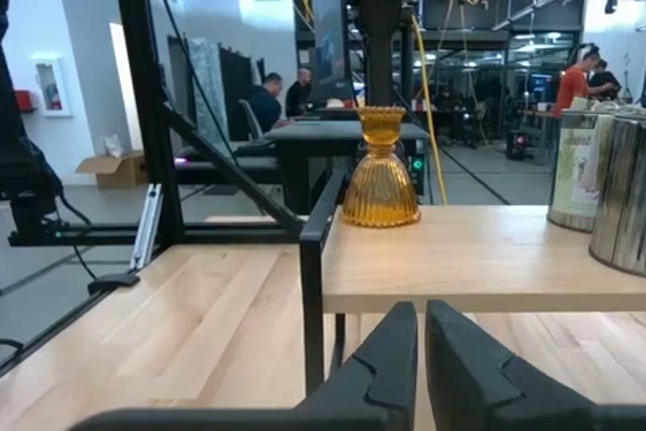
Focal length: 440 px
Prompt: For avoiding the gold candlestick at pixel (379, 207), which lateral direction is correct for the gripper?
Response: Right.

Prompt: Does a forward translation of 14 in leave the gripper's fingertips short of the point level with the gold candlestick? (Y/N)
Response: N.

